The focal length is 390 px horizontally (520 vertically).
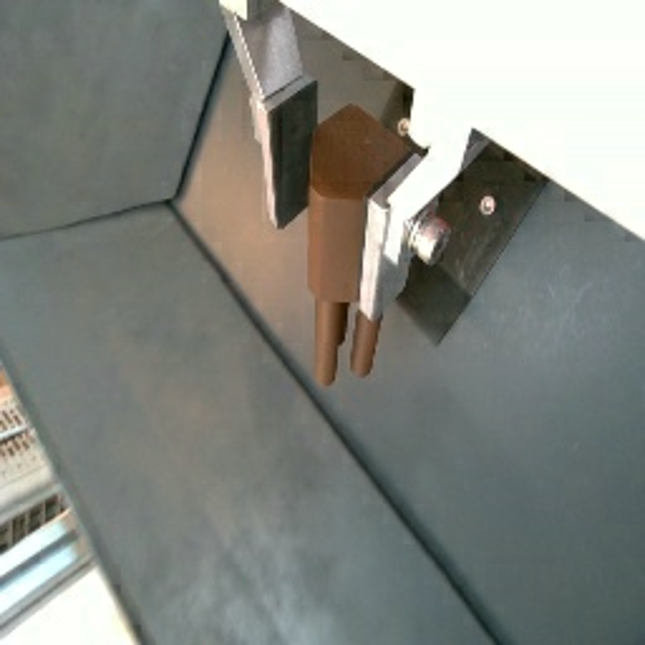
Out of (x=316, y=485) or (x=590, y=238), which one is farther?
(x=316, y=485)

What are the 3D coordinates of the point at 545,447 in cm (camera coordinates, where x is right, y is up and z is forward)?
(16.7, -6.8, 28.2)

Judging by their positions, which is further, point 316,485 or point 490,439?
point 316,485

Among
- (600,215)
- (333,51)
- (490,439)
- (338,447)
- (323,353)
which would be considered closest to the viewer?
(323,353)

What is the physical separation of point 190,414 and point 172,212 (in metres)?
0.180

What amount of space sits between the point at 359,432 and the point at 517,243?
177 millimetres

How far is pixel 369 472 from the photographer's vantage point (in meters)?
0.360

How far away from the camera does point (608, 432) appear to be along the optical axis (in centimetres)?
26.1

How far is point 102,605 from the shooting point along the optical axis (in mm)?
392

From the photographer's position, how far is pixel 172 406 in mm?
370

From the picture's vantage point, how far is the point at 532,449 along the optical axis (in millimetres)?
287

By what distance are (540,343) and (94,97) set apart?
42.6cm

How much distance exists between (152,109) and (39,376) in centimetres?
22.6

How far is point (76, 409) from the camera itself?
0.369 meters

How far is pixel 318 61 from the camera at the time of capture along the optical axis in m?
0.332

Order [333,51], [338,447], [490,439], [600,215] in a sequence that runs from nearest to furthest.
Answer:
[600,215]
[490,439]
[333,51]
[338,447]

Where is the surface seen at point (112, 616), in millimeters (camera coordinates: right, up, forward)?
(-204, -221, 391)

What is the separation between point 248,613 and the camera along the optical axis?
0.318m

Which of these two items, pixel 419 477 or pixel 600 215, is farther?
pixel 419 477

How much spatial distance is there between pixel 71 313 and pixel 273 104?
0.367 m

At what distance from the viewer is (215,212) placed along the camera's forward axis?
41.5 centimetres

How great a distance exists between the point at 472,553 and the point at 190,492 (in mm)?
243

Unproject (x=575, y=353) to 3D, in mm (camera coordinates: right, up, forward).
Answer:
(177, -16, 265)
